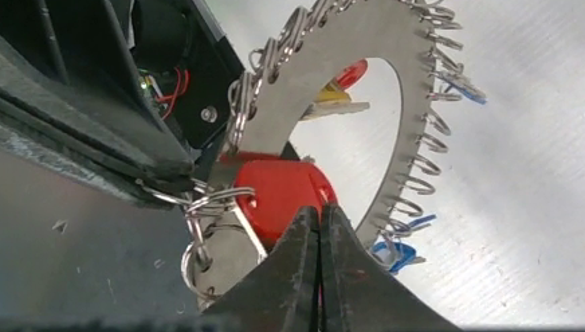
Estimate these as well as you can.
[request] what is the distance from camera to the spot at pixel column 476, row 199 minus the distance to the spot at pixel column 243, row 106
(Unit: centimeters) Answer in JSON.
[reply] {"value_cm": 21.6}
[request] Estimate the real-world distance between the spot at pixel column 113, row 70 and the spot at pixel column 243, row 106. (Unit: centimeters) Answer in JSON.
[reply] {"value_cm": 4.3}
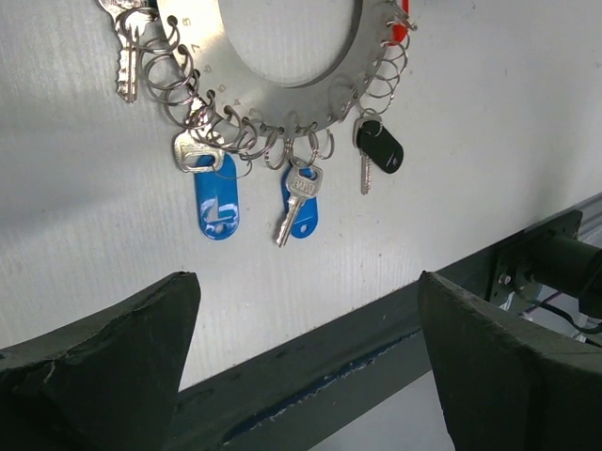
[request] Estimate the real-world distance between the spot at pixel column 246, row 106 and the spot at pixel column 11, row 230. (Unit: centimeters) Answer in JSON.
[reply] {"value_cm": 11.8}
